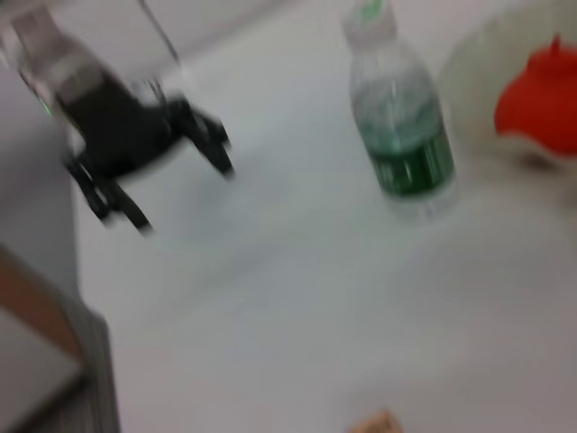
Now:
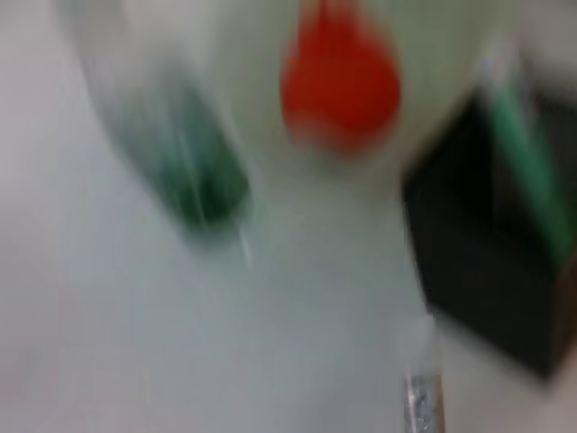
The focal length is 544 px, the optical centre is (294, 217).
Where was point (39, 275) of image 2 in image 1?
[235, 141]
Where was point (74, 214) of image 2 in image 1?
[274, 96]
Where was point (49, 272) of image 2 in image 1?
[244, 141]
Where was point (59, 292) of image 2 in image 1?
[251, 160]
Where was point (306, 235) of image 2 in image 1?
[493, 162]
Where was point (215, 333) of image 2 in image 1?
[383, 227]
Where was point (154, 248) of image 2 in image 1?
[341, 141]
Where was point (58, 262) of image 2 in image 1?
[253, 134]
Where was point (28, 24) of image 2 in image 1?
out of view
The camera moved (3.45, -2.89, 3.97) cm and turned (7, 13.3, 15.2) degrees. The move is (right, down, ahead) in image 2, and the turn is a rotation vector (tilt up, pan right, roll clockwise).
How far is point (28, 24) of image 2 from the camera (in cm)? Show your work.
Match in image 1: out of view, so can't triangulate
Depth by eye ≈ 71.6 cm
